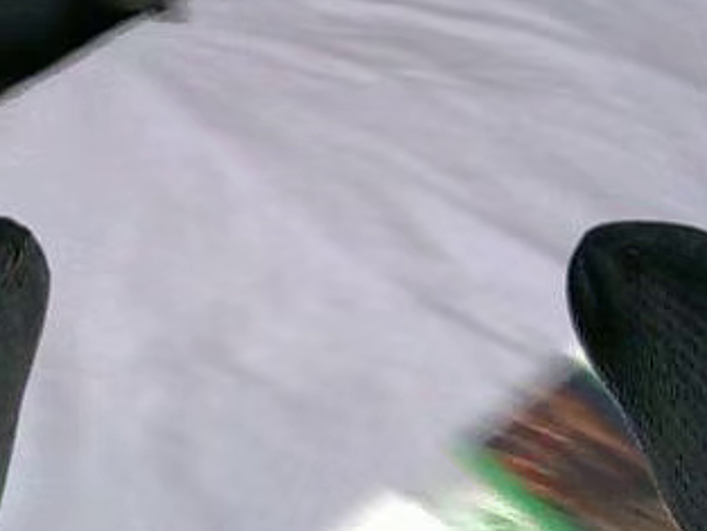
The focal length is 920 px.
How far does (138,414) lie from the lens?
0.372 m

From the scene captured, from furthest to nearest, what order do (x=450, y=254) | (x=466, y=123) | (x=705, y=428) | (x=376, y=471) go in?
1. (x=466, y=123)
2. (x=450, y=254)
3. (x=376, y=471)
4. (x=705, y=428)

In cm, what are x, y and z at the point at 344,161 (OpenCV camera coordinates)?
(-0.6, -6.0, 52.7)

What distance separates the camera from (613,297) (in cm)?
10.0

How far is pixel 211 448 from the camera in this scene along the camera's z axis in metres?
0.363

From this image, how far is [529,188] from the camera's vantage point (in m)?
0.527

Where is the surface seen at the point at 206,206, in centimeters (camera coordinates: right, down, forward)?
(-7.8, -3.1, 48.2)

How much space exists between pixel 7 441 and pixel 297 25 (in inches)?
24.09

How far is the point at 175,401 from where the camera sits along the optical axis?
37.9 centimetres

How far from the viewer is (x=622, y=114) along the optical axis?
23.78 inches

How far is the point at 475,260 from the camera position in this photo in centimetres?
47.0

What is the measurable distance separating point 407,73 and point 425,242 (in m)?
0.183

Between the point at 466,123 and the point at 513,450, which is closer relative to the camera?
the point at 513,450

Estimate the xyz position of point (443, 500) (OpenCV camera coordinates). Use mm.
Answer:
(33, 87, 357)

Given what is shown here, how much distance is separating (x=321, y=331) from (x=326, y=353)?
1.3cm

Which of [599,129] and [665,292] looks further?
[599,129]

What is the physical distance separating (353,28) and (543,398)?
36.4 centimetres

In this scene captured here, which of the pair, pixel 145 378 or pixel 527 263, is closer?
pixel 145 378

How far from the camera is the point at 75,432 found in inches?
14.27

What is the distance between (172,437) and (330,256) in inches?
5.28

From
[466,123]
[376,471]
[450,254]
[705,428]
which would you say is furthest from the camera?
[466,123]

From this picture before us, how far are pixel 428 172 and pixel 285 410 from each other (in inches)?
7.72

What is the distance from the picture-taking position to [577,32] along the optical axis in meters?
0.689
